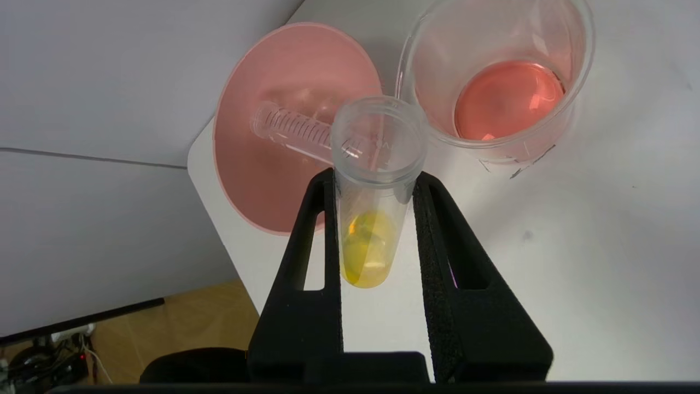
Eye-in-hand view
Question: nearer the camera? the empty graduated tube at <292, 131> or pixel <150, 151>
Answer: Pretty sure it's the empty graduated tube at <292, 131>.

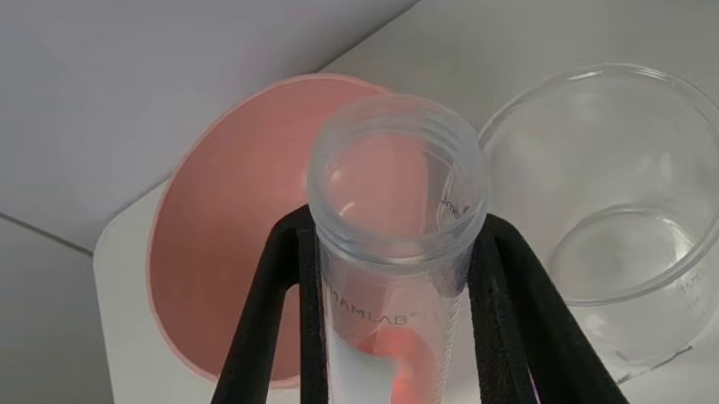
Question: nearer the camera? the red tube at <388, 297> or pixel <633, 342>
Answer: Pretty sure it's the red tube at <388, 297>.

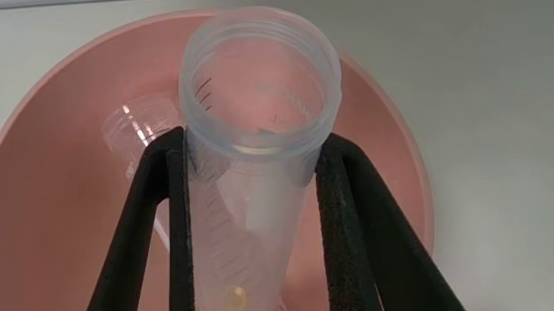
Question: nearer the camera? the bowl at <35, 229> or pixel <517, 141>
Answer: Pretty sure it's the bowl at <35, 229>.

